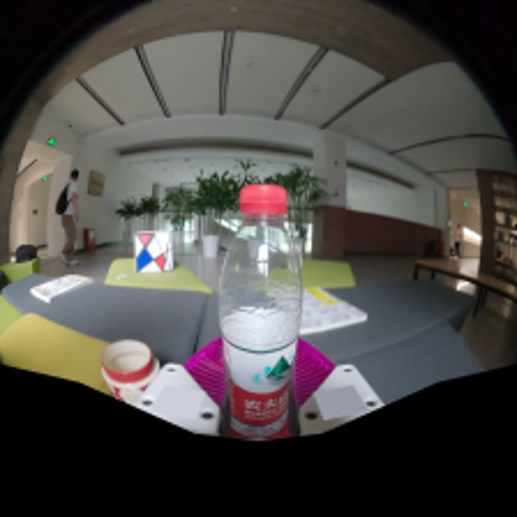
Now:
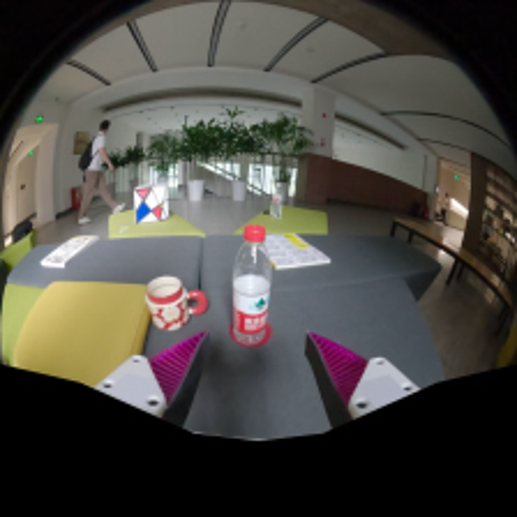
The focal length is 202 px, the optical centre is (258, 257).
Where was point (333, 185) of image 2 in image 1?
[350, 237]
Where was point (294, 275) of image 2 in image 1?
[325, 341]
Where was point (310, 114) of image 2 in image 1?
[322, 162]
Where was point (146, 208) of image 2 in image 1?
[148, 256]
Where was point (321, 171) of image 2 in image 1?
[337, 223]
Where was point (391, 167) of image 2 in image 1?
[403, 210]
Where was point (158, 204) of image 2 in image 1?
[161, 252]
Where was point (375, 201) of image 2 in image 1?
[392, 248]
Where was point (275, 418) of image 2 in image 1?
out of view
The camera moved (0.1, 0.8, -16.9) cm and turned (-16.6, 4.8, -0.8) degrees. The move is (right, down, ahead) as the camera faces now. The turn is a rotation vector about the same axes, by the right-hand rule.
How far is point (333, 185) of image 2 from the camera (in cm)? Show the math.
Match in image 1: (350, 237)
Lens distortion: too large to triangulate
Depth by eye: about 471.9 cm
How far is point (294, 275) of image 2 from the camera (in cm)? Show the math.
Match in image 1: (325, 341)
Lens distortion: too large to triangulate
Depth by eye: about 64.8 cm
